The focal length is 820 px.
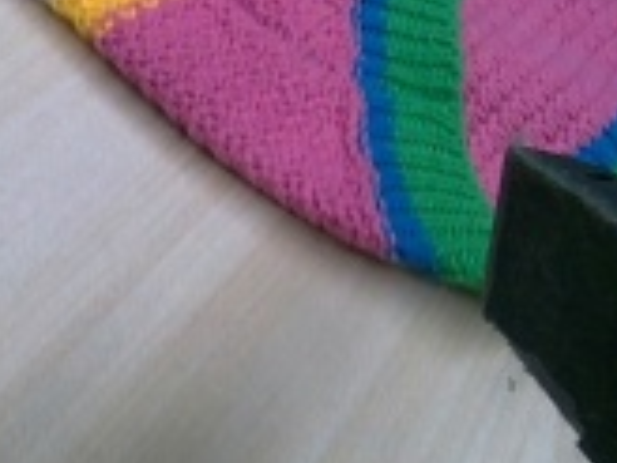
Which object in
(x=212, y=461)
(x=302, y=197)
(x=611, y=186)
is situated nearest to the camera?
(x=611, y=186)

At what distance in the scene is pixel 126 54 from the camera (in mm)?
155

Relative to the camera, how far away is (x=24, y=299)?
13.4cm

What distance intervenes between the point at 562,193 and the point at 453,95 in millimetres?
86

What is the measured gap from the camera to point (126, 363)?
13.5 centimetres

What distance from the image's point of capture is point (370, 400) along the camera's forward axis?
147 millimetres

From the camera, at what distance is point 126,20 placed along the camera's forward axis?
0.515ft

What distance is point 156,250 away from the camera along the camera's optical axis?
14.6 centimetres

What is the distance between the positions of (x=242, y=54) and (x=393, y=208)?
42 mm

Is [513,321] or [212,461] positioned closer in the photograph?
[513,321]

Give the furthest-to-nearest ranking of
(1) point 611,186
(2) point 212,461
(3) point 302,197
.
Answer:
1. (3) point 302,197
2. (2) point 212,461
3. (1) point 611,186

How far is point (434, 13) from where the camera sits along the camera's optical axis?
7.15 inches

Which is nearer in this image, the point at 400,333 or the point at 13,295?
the point at 13,295

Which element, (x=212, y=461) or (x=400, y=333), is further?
(x=400, y=333)

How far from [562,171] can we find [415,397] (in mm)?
70

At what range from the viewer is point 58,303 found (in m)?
0.135

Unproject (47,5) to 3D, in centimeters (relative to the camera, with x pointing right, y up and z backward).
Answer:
(-5.5, 4.8, -16.4)

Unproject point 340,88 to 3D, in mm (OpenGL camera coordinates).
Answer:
(6, 29, -166)

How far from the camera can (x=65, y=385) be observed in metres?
0.129

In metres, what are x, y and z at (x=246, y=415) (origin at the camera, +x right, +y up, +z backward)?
(-0.011, -0.030, -0.138)
